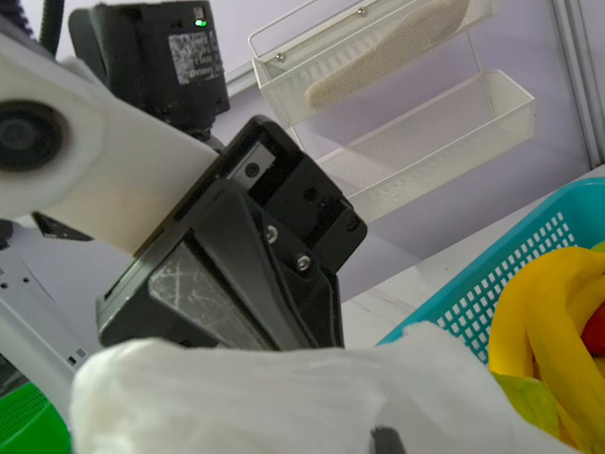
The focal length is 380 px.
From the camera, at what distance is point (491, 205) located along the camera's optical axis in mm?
676

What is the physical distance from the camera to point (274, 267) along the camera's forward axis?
130 mm

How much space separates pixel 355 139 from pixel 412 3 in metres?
0.227

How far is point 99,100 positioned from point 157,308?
0.071m

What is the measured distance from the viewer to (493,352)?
11.68 inches

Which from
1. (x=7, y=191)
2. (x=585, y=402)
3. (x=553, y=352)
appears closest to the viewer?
(x=7, y=191)

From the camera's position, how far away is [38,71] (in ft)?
0.325

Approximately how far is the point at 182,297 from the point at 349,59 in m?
0.436

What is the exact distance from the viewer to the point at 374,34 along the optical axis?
0.477 m

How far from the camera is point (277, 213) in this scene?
170 mm

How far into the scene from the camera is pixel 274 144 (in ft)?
0.535

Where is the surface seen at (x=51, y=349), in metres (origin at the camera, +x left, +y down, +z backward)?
(0.237, 0.111, -0.411)

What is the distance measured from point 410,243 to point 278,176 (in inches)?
22.69

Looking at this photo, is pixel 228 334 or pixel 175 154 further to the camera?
pixel 175 154

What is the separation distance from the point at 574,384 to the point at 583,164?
58.5 cm

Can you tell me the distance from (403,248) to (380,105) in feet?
0.806

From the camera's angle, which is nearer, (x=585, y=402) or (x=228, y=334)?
(x=228, y=334)

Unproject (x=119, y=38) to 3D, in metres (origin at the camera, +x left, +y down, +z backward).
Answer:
(0.083, -0.082, -0.194)

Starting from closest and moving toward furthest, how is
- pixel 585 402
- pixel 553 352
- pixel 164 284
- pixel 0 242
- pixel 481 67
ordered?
1. pixel 164 284
2. pixel 585 402
3. pixel 553 352
4. pixel 0 242
5. pixel 481 67

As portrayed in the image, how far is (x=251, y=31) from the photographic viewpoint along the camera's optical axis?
2.009 feet

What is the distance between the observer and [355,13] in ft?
1.923

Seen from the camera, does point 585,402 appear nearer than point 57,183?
No

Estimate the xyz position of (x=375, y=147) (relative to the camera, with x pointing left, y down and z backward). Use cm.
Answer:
(-12.6, -12.4, -62.9)
